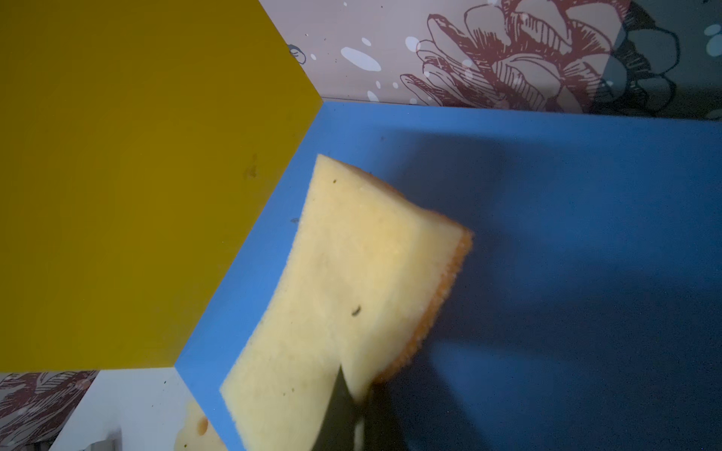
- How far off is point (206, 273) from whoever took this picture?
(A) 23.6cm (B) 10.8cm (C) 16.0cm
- (C) 16.0cm
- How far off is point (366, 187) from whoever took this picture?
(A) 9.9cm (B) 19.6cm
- (A) 9.9cm
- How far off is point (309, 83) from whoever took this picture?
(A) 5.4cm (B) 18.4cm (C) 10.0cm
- (B) 18.4cm
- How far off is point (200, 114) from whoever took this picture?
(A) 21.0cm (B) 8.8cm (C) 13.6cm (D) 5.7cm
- (C) 13.6cm
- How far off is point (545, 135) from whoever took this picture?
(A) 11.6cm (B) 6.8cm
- (A) 11.6cm
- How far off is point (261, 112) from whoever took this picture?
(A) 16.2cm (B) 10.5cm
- (A) 16.2cm
